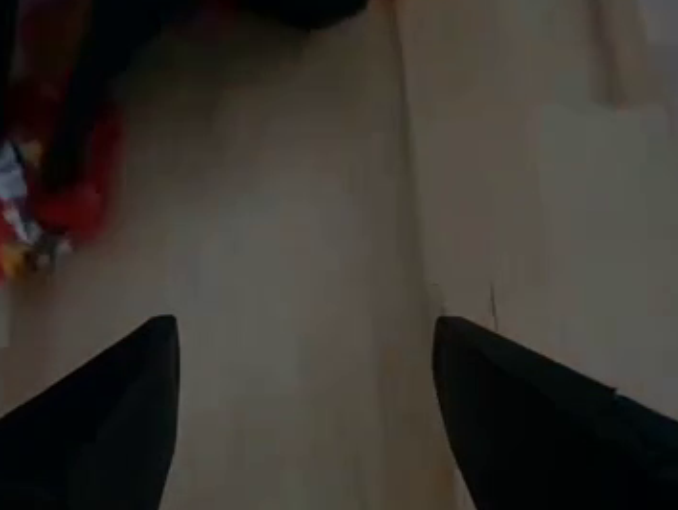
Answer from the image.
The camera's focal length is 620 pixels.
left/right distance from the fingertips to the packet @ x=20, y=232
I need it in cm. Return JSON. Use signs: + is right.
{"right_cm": -8.5}
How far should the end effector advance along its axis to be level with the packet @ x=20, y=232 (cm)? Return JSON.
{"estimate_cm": 9.0}
